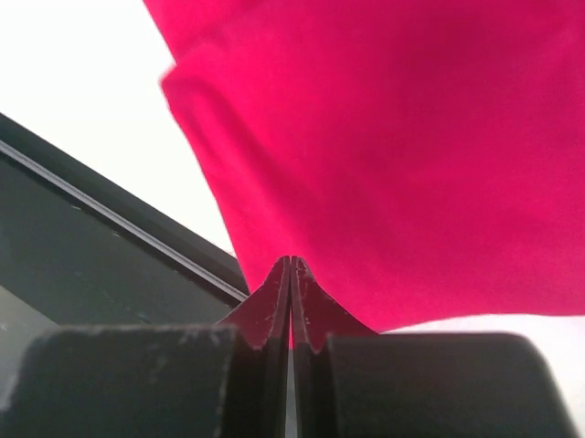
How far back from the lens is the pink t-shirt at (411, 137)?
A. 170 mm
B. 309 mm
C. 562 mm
A. 170 mm
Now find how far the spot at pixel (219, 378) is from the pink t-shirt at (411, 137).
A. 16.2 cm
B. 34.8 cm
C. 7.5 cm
A. 16.2 cm
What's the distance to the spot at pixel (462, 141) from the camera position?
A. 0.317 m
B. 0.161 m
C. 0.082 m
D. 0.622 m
B. 0.161 m
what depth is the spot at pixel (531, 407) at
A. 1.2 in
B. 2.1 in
A. 1.2 in
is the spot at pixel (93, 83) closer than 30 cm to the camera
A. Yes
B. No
A. Yes
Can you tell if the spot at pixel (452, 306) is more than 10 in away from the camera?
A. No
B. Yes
A. No
